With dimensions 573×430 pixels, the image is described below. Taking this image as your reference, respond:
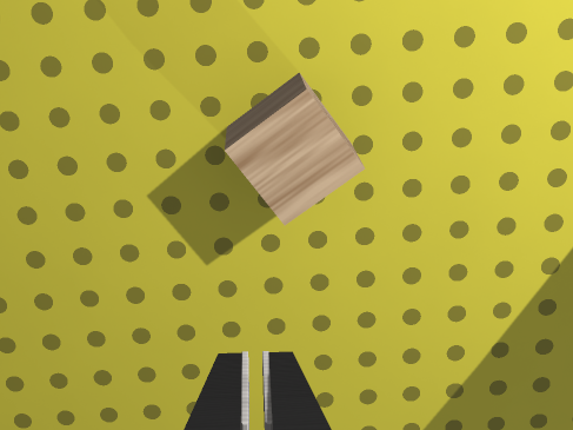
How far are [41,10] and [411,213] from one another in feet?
0.656

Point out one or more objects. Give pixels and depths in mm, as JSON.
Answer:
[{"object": "cube", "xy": [292, 150], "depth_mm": 302}]

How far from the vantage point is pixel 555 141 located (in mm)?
352

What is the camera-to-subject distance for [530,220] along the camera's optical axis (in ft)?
1.199

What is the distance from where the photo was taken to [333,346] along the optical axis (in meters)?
0.385

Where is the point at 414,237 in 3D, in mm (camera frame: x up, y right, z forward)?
(-11, 65, 365)

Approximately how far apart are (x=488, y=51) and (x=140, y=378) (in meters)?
0.244

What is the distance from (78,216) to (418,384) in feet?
0.666

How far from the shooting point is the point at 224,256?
0.363m

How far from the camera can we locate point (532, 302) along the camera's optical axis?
38.2cm

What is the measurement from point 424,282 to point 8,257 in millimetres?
213

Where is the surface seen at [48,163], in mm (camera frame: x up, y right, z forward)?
(25, -115, 341)

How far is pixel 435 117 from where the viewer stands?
34.4 cm

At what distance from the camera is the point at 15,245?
0.355 meters

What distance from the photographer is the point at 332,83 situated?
0.336 meters
